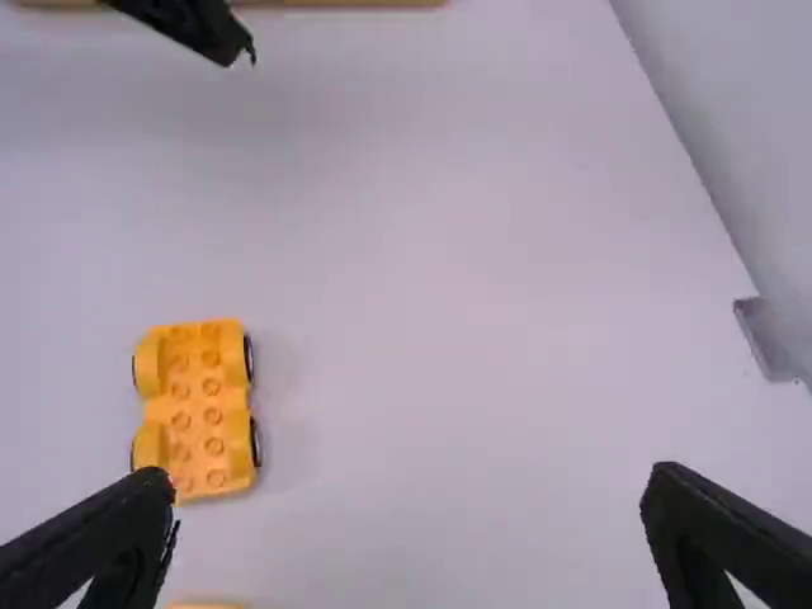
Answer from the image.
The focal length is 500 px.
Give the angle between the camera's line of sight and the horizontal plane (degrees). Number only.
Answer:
66
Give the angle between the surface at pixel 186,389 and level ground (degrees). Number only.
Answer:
4
